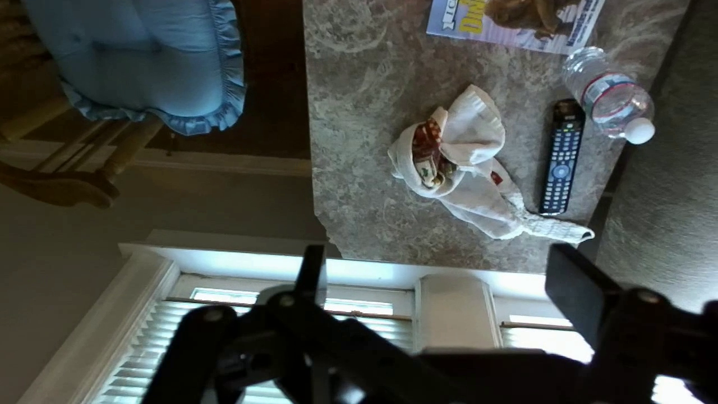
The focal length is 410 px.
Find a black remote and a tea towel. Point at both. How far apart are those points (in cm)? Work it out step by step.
Black remote: at (560, 160), depth ≈ 68.2 cm
Tea towel: at (474, 131), depth ≈ 65.4 cm
Gap in the image plane ≈ 15.7 cm
Depth gap = 68.2 - 65.4 = 2.8 cm
Distance = √(gap in the image plane² + depth gap²) = √(15.7² + 2.8²) = 15.9 cm
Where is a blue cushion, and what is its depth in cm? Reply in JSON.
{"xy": [145, 56], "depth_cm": 79.1}
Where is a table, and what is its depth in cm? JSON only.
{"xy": [359, 101], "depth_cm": 67.9}
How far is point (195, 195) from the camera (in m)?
1.243
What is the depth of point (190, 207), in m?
1.196
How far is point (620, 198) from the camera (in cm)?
70.0
